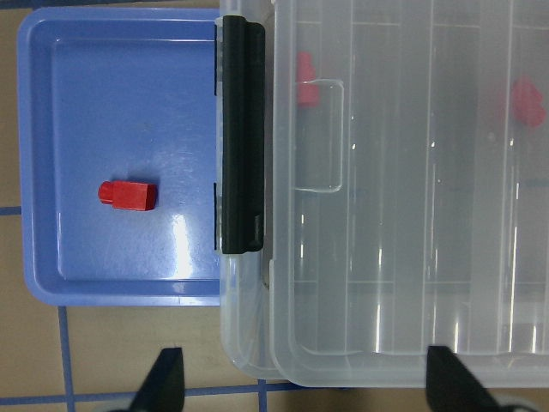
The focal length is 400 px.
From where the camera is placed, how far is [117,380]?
490mm

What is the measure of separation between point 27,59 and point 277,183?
348 millimetres

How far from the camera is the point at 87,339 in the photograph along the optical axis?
1.595 feet

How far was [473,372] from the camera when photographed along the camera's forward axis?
322mm

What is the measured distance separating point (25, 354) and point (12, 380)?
3.8 cm

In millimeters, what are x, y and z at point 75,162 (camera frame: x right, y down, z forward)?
(-241, -51, 471)

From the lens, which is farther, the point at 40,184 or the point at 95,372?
the point at 95,372

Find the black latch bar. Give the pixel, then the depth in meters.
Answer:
(242,138), 0.305 meters

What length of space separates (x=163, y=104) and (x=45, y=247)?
0.716ft

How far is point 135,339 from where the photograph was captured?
48.7 cm

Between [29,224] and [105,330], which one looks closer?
[29,224]

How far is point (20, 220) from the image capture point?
0.475m

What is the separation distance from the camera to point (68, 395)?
49.1 cm

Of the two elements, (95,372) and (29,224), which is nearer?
(29,224)

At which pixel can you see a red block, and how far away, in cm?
(127,194), 45.1 cm

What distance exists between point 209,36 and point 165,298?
12.14 inches

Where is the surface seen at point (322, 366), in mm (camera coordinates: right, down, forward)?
(36, 130, 322)

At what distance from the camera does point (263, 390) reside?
0.493 m

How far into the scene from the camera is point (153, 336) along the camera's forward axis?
48.7 centimetres
